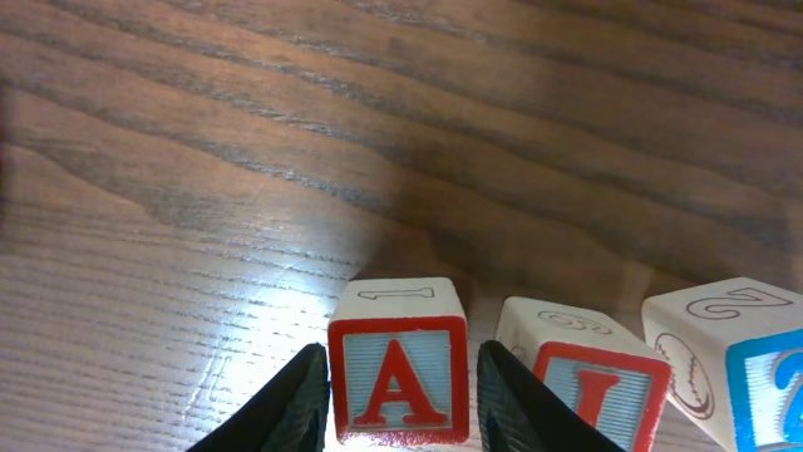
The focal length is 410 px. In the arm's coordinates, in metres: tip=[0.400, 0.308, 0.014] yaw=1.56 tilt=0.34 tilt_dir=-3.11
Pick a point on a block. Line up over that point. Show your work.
Block: at (397, 325)
Spot straight below the gripper: (396, 373)
Offset right in the picture: about 0.000 m
Offset up in the picture: about 0.015 m
Picture right, in the arm's axes = (cos(yaw), sin(yaw)) = (cos(1.56), sin(1.56)) = (0.011, 1.000)
Picture up, in the arm's axes = (-sin(yaw), cos(yaw)) = (-1.000, 0.011)
Move = offset right * picture right + offset up * picture up = 0.000 * (0.011, 1.000) + 0.015 * (-1.000, 0.011) = (-0.015, 0.000) m
Target = tip + move = (0.400, 0.308) + (-0.015, 0.000) = (0.385, 0.308) m
Distance to move = sqrt((-0.015)^2 + 0.000^2) = 0.015 m
Lined up to begin with (within 0.02 m)? 0.015 < 0.02, so yes
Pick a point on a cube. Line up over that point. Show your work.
Cube: at (600, 369)
Spot straight below the gripper: (396, 373)
Offset right in the picture: about 0.043 m
Offset up in the picture: about 0.005 m
Picture right, in the arm's axes = (cos(yaw), sin(yaw)) = (cos(1.56), sin(1.56)) = (0.011, 1.000)
Picture up, in the arm's axes = (-sin(yaw), cos(yaw)) = (-1.000, 0.011)
Move = offset right * picture right + offset up * picture up = 0.043 * (0.011, 1.000) + 0.005 * (-1.000, 0.011) = (-0.005, 0.043) m
Target = tip + move = (0.400, 0.308) + (-0.005, 0.043) = (0.395, 0.351) m
Distance to move = sqrt((-0.005)^2 + 0.043^2) = 0.043 m
Lined up to begin with (within 0.02 m)? 0.043 >= 0.02, so no
